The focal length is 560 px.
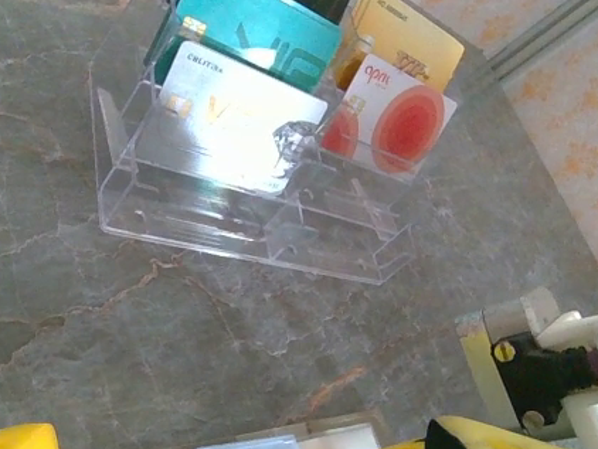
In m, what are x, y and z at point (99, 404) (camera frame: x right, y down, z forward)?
(-0.074, 0.067, 0.198)

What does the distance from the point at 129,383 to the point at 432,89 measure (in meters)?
0.24

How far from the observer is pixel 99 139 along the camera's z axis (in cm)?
26.4

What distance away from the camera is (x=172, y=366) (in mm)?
229

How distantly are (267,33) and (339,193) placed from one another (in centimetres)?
10.7

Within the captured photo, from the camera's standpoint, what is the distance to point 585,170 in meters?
0.83

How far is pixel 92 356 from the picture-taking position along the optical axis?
206mm

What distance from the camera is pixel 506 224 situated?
58.8 centimetres

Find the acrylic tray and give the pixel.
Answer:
(254,242)

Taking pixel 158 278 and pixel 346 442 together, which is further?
pixel 346 442

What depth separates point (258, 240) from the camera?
0.30 m

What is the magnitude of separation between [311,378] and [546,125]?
73.0 centimetres

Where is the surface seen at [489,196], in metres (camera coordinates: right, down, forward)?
(0.192, -0.028, 0.594)

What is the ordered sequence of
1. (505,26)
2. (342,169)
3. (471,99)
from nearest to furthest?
(342,169)
(471,99)
(505,26)

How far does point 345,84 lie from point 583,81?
68.1 centimetres

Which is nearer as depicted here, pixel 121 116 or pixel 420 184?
pixel 121 116

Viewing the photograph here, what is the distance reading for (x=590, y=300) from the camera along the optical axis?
646mm

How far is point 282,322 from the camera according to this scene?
289 millimetres
